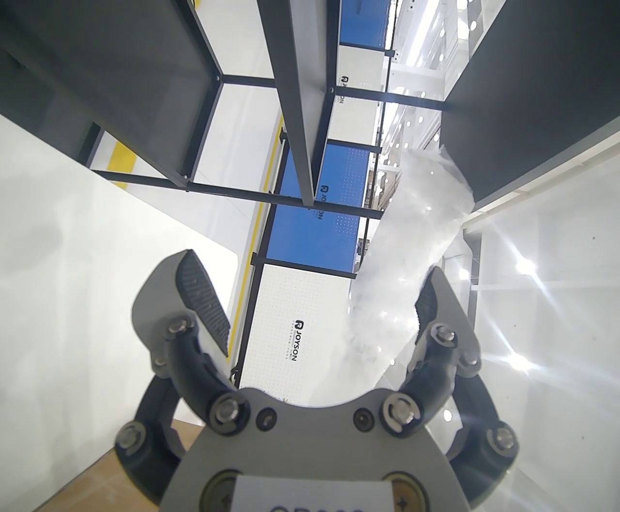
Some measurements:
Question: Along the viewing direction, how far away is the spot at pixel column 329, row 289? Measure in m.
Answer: The depth is 2.432m.

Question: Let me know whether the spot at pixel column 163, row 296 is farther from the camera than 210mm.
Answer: No

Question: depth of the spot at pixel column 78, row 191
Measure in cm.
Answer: The depth is 17.7cm.

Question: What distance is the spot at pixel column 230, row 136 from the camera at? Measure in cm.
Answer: Around 150.0cm.

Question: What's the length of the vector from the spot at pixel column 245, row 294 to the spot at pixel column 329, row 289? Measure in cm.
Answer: ~88.1cm

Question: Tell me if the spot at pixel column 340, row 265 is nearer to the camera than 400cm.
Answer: Yes

